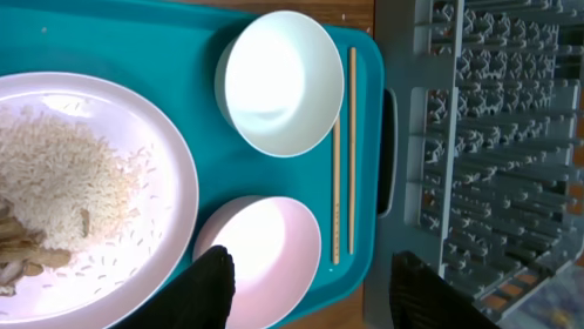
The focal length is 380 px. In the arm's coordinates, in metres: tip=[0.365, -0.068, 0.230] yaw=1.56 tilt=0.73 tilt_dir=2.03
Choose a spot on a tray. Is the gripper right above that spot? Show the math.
Tray: pixel (15, 27)
Spot straight below the gripper: (112, 138)
Gap right in the picture: about -0.049 m
Gap up in the picture: about 0.074 m
Picture right, in the arm's axes = (cos(yaw), sin(yaw)) = (cos(1.56), sin(1.56)) = (0.011, 1.000)
Picture up, in the arm's axes = (-sin(yaw), cos(yaw)) = (-1.000, 0.011)
Move = gap right * picture right + gap up * picture up = -0.049 * (0.011, 1.000) + 0.074 * (-1.000, 0.011) = (-0.075, -0.048) m
Target = tip + move = (0.365, -0.068) + (-0.075, -0.048) = (0.290, -0.116) m
Length of the move = sqrt((-0.075)^2 + (-0.048)^2) = 0.089 m
Lined up (within 0.02 m)? 0.089 >= 0.02, so no
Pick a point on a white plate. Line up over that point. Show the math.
White plate: pixel (70, 301)
Spot straight below the gripper: (112, 138)
Gap right in the picture: about -0.034 m
Gap up in the picture: about -0.117 m
Picture right, in the arm's axes = (cos(yaw), sin(yaw)) = (cos(1.56), sin(1.56)) = (0.011, 1.000)
Picture up, in the arm's axes = (-sin(yaw), cos(yaw)) = (-1.000, 0.011)
Move = gap right * picture right + gap up * picture up = -0.034 * (0.011, 1.000) + (-0.117) * (-1.000, 0.011) = (0.117, -0.035) m
Target = tip + move = (0.365, -0.068) + (0.117, -0.035) = (0.482, -0.103) m
Length of the move = sqrt(0.117^2 + (-0.035)^2) = 0.122 m
Lined up before the move (within 0.02 m)? 0.122 >= 0.02, so no
